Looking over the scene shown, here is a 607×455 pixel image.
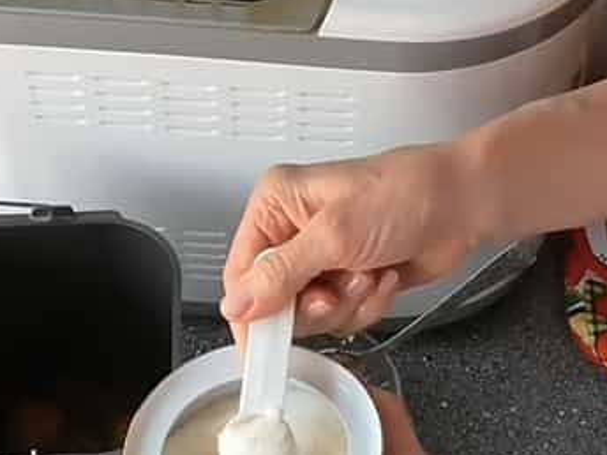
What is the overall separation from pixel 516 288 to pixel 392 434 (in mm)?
312

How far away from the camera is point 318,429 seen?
567 millimetres

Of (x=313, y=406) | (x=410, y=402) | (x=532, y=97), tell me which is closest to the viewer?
(x=313, y=406)

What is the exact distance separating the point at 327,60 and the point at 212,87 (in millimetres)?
62

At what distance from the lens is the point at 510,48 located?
664 millimetres

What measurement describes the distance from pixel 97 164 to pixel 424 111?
0.18 m

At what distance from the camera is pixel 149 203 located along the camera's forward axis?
2.50ft

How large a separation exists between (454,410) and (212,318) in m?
0.16

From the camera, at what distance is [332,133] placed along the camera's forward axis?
0.70 metres

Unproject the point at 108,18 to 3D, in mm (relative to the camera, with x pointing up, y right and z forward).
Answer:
(102, -95, 658)

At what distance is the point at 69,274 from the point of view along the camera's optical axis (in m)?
0.76

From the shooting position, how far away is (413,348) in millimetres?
850

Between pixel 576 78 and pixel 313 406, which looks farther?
pixel 576 78

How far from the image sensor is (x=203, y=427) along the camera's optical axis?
58cm

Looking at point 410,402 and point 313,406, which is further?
point 410,402

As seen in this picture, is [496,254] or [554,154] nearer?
[554,154]

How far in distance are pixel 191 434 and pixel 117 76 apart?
0.20m

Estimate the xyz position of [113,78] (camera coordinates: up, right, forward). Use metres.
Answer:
(0.08, -0.10, 0.68)

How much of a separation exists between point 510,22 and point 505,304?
266 mm

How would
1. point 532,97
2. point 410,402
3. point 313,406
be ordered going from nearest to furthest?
point 313,406 < point 532,97 < point 410,402

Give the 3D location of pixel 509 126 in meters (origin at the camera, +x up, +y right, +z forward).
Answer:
(0.05, 0.10, 0.64)

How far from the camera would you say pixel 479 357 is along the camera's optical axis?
2.79 feet

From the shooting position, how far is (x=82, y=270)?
760 mm
